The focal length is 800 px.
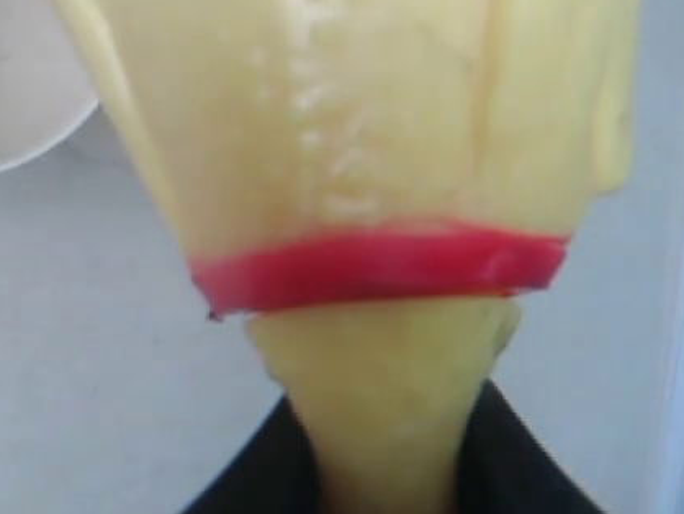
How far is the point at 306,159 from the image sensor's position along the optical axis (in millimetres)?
81

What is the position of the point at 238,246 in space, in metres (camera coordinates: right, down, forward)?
(-0.011, -0.001, 0.086)

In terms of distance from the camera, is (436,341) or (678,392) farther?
(678,392)

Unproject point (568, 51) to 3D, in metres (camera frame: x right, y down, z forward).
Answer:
(0.025, -0.023, 0.088)

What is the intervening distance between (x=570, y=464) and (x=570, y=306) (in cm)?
14.3

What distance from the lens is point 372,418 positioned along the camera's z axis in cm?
8.9

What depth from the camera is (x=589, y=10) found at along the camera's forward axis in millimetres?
89

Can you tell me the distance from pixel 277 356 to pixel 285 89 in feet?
0.102

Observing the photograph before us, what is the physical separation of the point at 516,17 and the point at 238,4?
0.093 feet

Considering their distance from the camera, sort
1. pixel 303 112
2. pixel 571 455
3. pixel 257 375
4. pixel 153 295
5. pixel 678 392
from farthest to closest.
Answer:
1. pixel 678 392
2. pixel 571 455
3. pixel 257 375
4. pixel 153 295
5. pixel 303 112

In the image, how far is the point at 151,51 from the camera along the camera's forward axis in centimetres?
8.2

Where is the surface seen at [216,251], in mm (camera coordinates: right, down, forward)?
(-14, -1, 88)

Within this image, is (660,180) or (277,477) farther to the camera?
(660,180)

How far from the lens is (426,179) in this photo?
83 mm

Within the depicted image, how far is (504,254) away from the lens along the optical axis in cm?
8.8

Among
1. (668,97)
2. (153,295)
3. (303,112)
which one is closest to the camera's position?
(303,112)

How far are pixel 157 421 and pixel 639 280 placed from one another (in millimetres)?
524

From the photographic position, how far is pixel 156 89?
3.28 inches

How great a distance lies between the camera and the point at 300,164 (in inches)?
3.19

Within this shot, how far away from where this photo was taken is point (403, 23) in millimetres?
77
